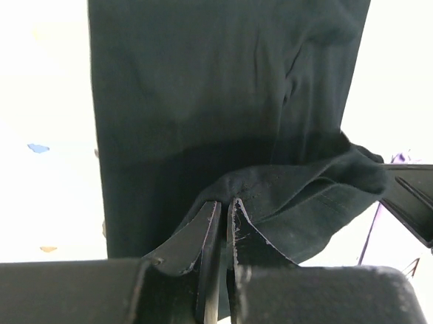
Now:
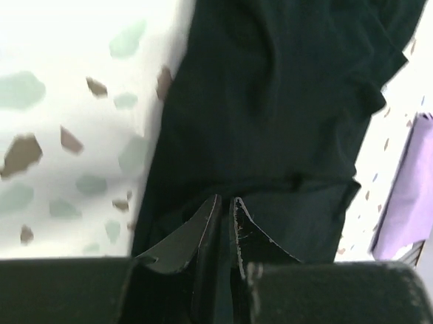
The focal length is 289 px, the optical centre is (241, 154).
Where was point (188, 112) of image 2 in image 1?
[132, 243]
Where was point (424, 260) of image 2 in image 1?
[421, 271]
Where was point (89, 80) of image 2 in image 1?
[41, 247]
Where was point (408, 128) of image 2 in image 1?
hidden
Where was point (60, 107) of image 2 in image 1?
hidden
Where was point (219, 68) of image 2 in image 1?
[158, 201]
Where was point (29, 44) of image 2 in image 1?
out of view
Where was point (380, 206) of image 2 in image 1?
[359, 241]
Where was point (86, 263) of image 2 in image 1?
on the gripper
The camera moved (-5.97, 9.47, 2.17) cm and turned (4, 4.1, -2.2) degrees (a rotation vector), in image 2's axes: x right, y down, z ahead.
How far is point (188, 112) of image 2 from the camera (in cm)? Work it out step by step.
Same point in image 1: (132, 243)
Lens distortion: small
Corrected for the turn = (132, 243) rotated by (-4, -4.1, 2.2) degrees = (101, 264)
Parallax in y = 264 − 112 = 152 px
Pixels from centre = 264 − 154 = 110 px
Depth = (focal length × move down − pixels from centre × move ahead) / parallax = (289 × 9.47 − 110 × 2.17) / 152 = (2736.83 − 238.7) / 152 = 2498.13 / 152 = 16.4 cm
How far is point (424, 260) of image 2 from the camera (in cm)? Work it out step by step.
Same point in image 1: (421, 271)
Lens distortion: small
Corrected for the turn = (421, 271) rotated by (-4, -4.1, 2.2) degrees = (394, 296)
Parallax in y = 296 − 260 = 36 px
Pixels from centre = 296 − 154 = 142 px
Depth = (focal length × move down − pixels from centre × move ahead) / parallax = (289 × 9.47 − 142 × 2.17) / 36 = (2736.83 − 308.14) / 36 = 2428.69 / 36 = 67.5 cm
